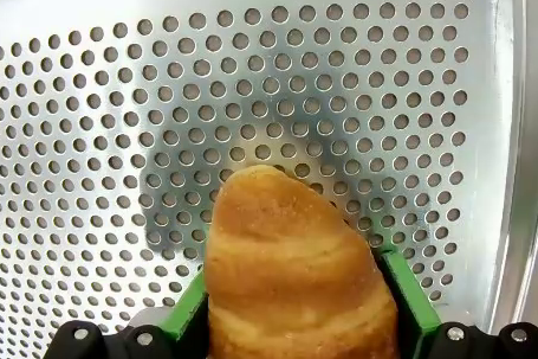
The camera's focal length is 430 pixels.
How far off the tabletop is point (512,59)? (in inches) about 0.0 inches
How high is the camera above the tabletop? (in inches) about 5.1 inches
